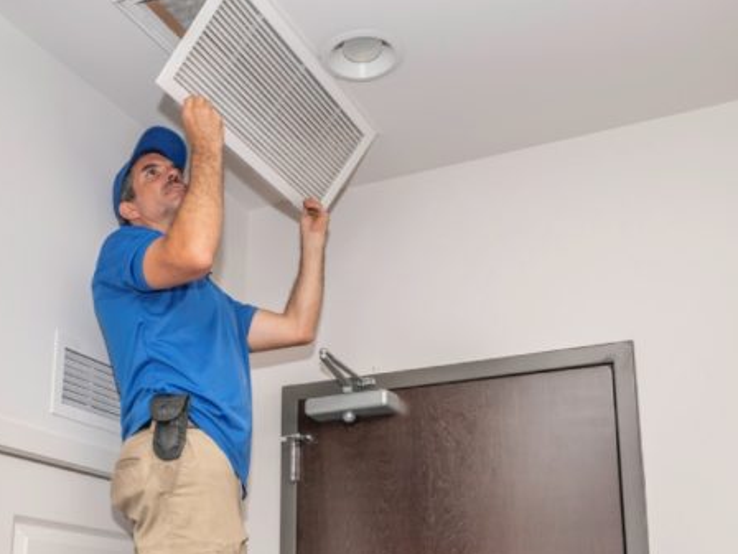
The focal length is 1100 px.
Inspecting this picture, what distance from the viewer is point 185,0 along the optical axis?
7.32 feet

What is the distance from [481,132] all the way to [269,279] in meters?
0.72

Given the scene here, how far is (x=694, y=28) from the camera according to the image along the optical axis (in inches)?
92.8

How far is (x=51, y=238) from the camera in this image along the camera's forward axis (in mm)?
2341

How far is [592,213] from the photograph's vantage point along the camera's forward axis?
2.71 metres

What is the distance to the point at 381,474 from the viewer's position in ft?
8.89

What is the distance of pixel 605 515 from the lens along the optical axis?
2468 mm

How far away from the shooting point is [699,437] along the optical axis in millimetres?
2435

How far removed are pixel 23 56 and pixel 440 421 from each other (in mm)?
1285

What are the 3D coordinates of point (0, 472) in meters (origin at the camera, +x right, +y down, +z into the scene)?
(-0.71, 0.38, 2.08)

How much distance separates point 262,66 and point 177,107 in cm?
42

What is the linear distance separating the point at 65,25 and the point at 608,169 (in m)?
1.33

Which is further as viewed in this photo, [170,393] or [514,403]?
[514,403]

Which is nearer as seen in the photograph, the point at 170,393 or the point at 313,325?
the point at 170,393

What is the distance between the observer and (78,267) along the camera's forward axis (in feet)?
7.92

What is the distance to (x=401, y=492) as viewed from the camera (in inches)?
105

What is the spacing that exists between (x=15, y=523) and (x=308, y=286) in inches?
35.5

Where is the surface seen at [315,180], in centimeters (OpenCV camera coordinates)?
(-13, -23, 262)

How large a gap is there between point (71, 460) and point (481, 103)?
125cm

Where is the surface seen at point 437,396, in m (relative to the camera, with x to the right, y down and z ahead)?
(0.17, 0.30, 2.72)
